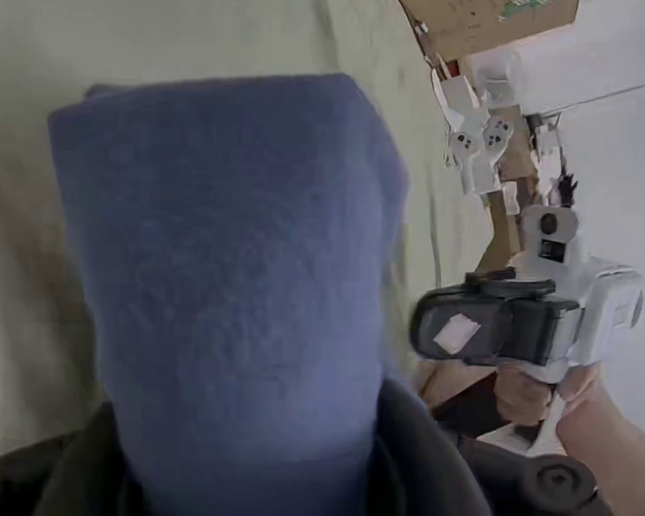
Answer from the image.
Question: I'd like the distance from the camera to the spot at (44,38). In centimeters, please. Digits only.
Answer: 7.2

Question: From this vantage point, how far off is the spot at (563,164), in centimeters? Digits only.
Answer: 203.3

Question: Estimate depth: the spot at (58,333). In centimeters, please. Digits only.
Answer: 8.0

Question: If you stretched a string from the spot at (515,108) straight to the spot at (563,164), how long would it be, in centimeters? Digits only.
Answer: 93.0

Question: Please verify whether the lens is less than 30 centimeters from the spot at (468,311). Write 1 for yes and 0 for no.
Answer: 1

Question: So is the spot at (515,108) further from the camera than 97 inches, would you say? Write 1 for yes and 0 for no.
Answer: 0

